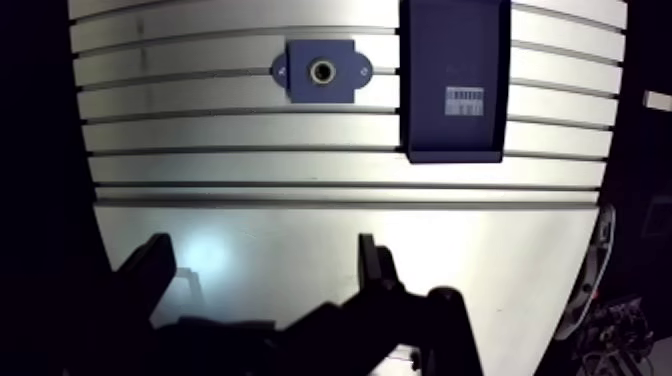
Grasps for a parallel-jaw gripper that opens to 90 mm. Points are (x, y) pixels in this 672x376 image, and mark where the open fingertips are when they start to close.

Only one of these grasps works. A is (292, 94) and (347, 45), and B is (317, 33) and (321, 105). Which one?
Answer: B

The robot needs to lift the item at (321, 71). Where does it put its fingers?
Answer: [[322, 32], [322, 106]]

